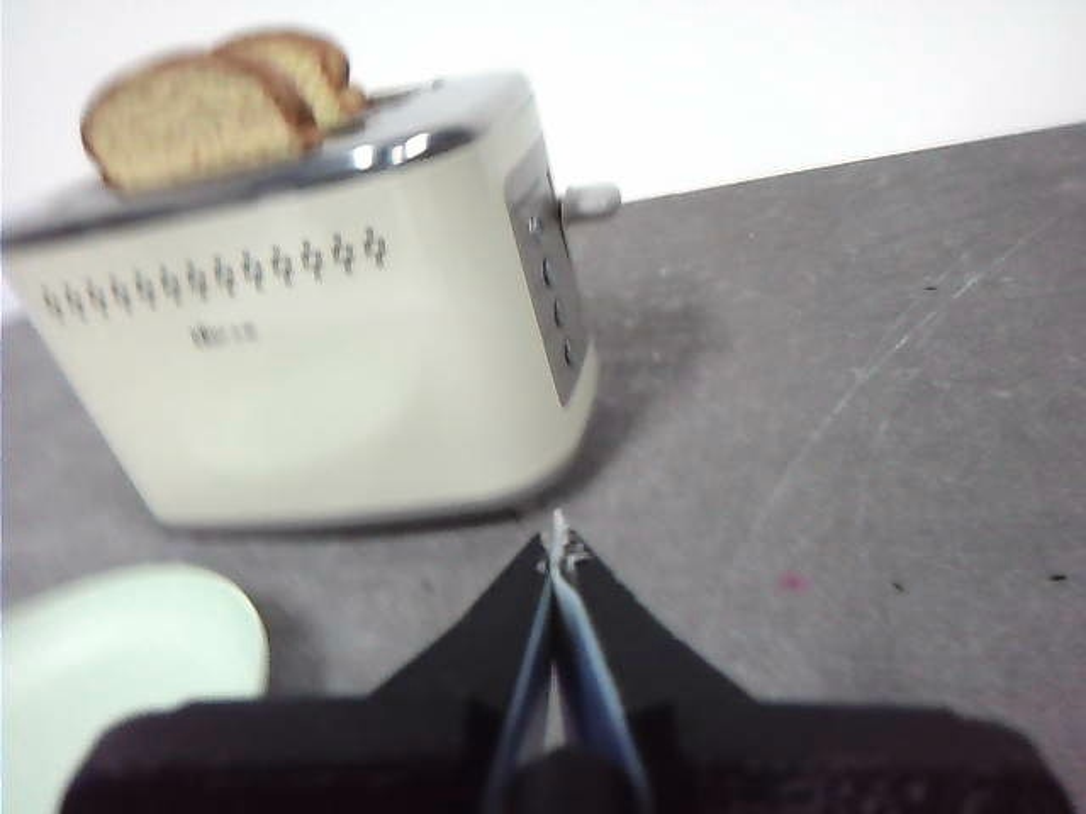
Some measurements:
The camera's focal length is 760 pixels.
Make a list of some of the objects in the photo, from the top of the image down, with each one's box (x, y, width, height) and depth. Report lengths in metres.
1. bread slice: [216, 31, 151, 100]; 0.360 m
2. bread slice: [81, 54, 240, 138]; 0.318 m
3. cream toaster: [3, 75, 596, 451]; 0.313 m
4. pale green plate: [0, 565, 268, 249]; 0.349 m

